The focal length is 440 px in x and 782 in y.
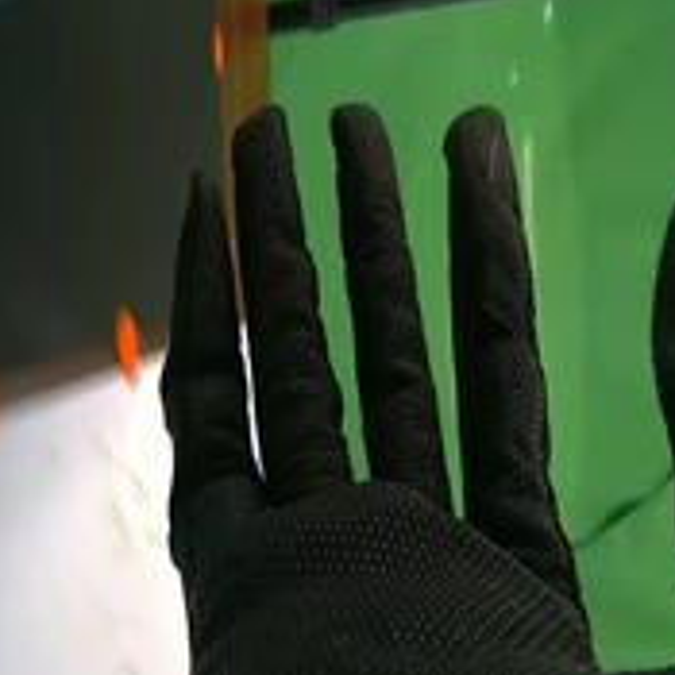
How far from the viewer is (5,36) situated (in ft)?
0.55

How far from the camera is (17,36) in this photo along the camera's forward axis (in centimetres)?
17.2

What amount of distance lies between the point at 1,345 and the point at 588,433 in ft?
4.23

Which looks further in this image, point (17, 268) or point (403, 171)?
point (403, 171)

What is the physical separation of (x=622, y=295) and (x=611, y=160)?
21.3 centimetres

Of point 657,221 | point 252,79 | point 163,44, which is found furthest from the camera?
point 657,221

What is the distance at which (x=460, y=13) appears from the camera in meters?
1.22

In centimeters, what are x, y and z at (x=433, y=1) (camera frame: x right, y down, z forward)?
(10.2, -19.9, 44.3)

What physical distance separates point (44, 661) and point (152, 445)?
75 millimetres

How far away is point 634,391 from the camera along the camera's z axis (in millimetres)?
1135

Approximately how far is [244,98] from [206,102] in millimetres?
72

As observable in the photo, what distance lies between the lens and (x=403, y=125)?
1251 millimetres

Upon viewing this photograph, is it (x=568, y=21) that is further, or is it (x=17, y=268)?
(x=568, y=21)

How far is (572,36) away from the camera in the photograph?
1.16 meters

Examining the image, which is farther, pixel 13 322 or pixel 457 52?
pixel 457 52

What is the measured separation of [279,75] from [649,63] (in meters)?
1.06

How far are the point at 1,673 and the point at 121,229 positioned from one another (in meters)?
0.11

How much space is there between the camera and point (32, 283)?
0.570ft

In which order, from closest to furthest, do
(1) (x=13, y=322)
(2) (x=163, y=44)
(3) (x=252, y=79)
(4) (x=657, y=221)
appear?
1. (1) (x=13, y=322)
2. (2) (x=163, y=44)
3. (3) (x=252, y=79)
4. (4) (x=657, y=221)

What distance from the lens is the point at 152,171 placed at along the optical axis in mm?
248

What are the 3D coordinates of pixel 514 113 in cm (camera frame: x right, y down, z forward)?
(50.5, -35.8, 119.1)

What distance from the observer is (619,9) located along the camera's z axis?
114.0 cm

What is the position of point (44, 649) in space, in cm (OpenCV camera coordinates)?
(-11.3, 6.8, 17.9)
